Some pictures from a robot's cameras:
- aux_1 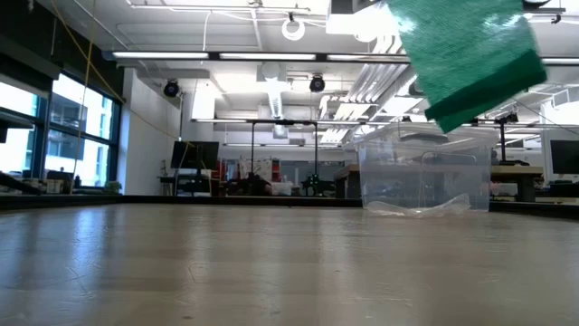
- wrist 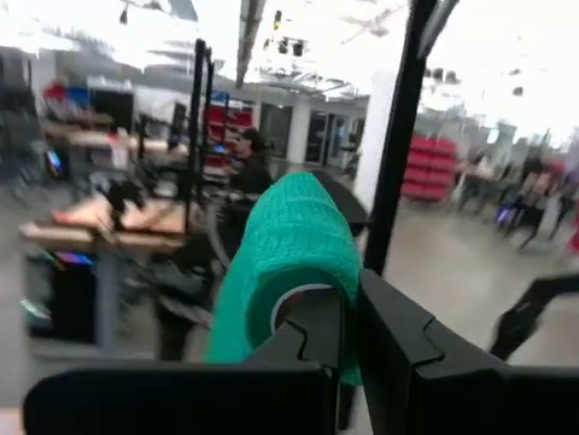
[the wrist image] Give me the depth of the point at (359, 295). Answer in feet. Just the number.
0.3
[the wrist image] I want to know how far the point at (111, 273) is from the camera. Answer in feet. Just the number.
6.5
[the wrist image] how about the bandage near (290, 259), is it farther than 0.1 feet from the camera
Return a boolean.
true
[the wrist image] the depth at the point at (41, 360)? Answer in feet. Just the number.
6.5
